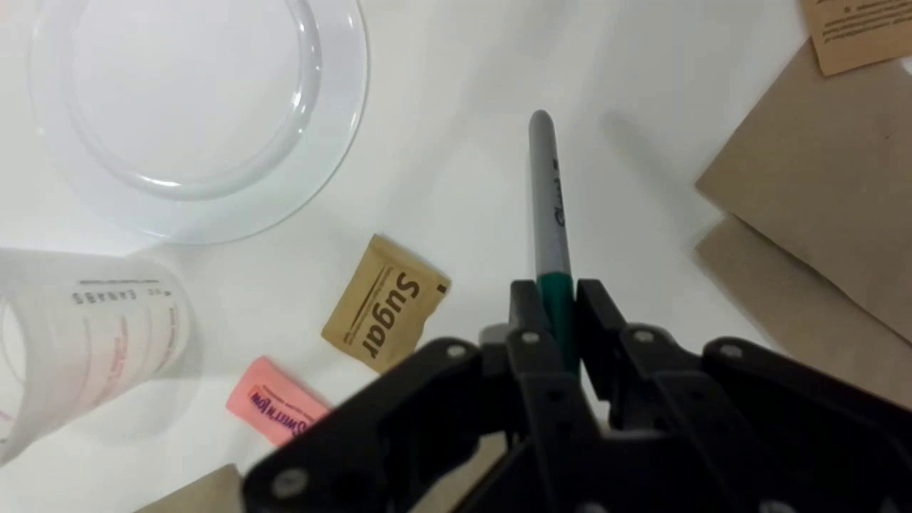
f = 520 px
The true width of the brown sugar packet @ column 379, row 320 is 4.6 centimetres.
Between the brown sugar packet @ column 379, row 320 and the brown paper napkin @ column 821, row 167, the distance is 23.7 centimetres.
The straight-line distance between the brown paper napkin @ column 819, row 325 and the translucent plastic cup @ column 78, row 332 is 33.4 centimetres.
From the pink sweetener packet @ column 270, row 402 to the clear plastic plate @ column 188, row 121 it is 16.1 centimetres.
